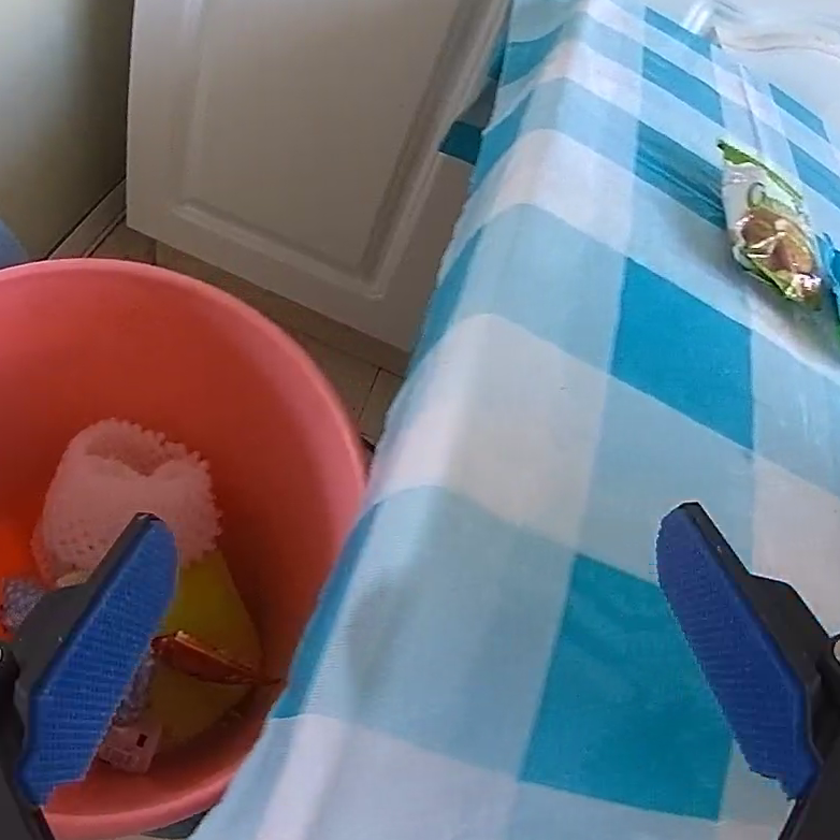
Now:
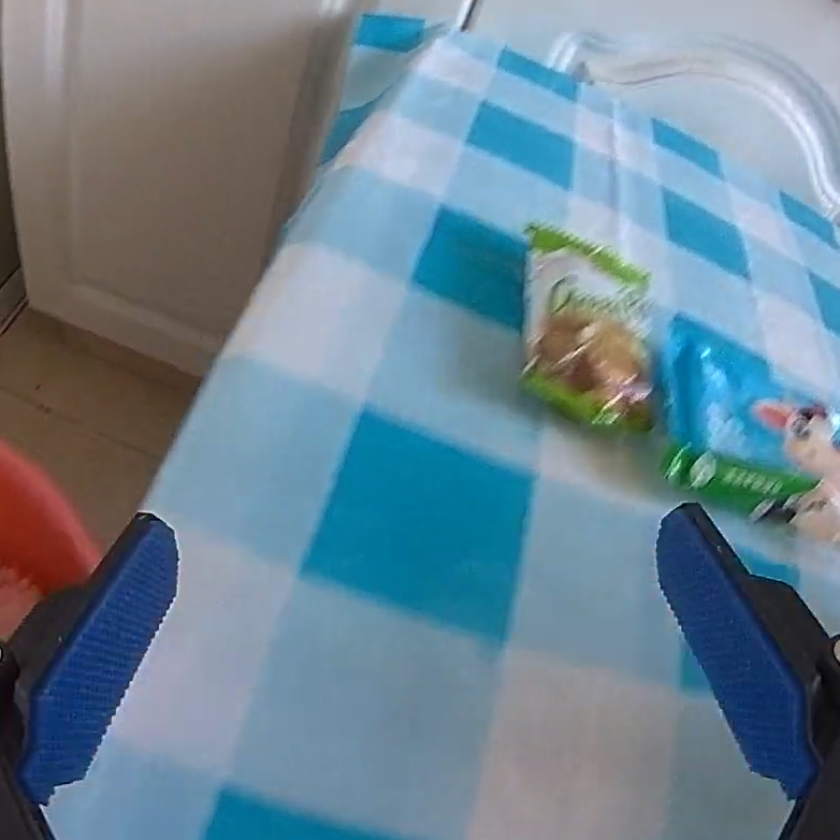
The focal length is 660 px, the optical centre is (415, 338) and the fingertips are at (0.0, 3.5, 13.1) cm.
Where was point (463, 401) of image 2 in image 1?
[693, 266]
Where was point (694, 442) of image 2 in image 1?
out of view
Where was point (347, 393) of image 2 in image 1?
[613, 248]
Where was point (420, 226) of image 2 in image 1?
[629, 132]
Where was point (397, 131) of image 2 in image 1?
[590, 57]
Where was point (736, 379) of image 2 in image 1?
out of view
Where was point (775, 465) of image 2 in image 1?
out of view
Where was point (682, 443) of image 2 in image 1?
out of view
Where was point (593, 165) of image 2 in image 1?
[736, 113]
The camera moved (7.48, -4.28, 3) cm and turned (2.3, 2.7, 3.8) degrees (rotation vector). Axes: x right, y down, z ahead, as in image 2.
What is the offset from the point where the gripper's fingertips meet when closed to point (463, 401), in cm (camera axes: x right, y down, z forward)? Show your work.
In image 1: (693, 266)
Lens distortion: too large to triangulate
Estimated depth ≈ 20.3 cm
Right of the camera = (x - centre x) * depth / focal length = (463 - 415) * 20.3 / 660 = 1.5 cm
Down from the camera = (y - centre y) * depth / focal length = (401 - 338) * 20.3 / 660 = 1.9 cm
From the fingertips = (right, down, depth) - fingertips = (1.5, 1.9, 20.3) - (0.0, 3.5, 13.1) = (1.5, -1.6, 7.2) cm
Between the fingers? no
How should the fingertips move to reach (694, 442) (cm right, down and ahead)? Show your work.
In image 1: out of view, so can't triangulate
Estimated depth ≈ 19.9 cm
Right of the camera ≈ 9.0 cm
Down from the camera ≈ 3.3 cm
From the fingertips = (right, down, depth) - fingertips = (9.0, 3.3, 19.9) - (0.0, 3.5, 13.1) = (9.0, -0.2, 6.8) cm
Between the fingers? no
